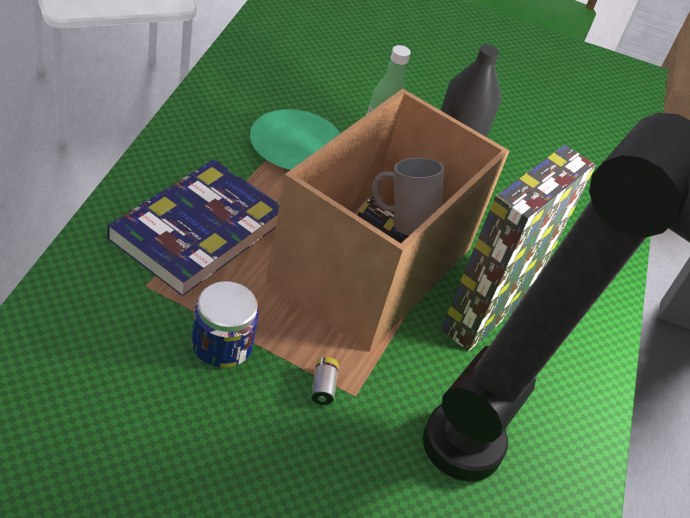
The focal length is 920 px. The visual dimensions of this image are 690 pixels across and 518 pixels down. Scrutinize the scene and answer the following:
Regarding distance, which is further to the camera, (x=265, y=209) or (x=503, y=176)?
(x=503, y=176)

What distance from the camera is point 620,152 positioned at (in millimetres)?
852

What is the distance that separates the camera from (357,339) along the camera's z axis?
1370 mm

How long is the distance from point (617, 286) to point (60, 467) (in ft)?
3.089

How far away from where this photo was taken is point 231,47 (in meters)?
1.834

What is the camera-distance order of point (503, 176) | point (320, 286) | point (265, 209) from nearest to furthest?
point (320, 286) < point (265, 209) < point (503, 176)

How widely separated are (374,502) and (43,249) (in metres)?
1.687

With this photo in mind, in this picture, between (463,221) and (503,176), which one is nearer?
(463,221)

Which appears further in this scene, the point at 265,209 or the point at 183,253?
the point at 265,209

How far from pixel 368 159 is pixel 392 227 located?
11.7cm

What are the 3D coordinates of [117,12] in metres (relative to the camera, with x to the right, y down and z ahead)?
(-0.653, -0.707, 2.647)

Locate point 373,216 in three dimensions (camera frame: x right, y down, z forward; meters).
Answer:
(0.046, -0.069, 1.480)

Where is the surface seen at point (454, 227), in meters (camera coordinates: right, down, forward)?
(0.163, -0.047, 1.379)

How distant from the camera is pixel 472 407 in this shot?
1.153m

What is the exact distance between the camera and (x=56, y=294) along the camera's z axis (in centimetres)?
133.6

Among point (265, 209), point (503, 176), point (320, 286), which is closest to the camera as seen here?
point (320, 286)

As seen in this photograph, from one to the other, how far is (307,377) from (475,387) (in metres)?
0.277

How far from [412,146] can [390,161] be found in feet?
0.200

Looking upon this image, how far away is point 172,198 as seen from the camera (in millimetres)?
1468

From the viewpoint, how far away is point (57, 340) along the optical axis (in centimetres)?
128.2

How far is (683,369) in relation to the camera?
2730 millimetres

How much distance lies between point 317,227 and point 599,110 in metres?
0.889

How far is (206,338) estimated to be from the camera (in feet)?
4.127
